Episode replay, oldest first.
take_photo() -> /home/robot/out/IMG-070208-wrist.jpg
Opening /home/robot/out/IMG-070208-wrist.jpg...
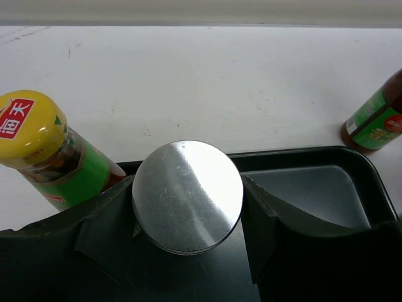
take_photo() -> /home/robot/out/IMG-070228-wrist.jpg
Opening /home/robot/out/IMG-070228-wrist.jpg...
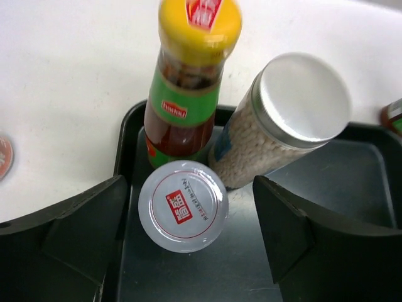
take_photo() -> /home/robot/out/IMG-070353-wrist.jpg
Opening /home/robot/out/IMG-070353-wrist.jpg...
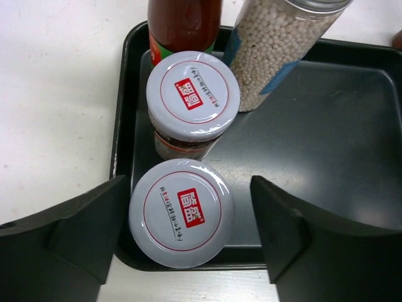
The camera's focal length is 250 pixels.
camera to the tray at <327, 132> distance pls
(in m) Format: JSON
{"estimate_m": 0.273}
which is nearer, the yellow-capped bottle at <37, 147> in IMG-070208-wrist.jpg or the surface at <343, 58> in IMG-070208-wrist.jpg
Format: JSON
{"estimate": "yellow-capped bottle at <37, 147> in IMG-070208-wrist.jpg"}
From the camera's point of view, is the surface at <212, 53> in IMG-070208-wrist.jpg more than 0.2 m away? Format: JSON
{"estimate": true}
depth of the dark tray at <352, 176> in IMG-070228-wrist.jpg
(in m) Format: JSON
{"estimate_m": 0.299}
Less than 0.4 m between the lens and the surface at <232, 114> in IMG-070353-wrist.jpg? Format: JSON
{"estimate": true}
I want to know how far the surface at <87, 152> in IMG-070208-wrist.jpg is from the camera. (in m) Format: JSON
{"estimate_m": 0.133}
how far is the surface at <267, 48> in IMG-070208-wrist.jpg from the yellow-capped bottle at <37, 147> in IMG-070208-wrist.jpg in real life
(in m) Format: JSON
{"estimate_m": 0.384}
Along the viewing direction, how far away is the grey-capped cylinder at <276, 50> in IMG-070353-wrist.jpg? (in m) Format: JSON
{"estimate_m": 0.165}
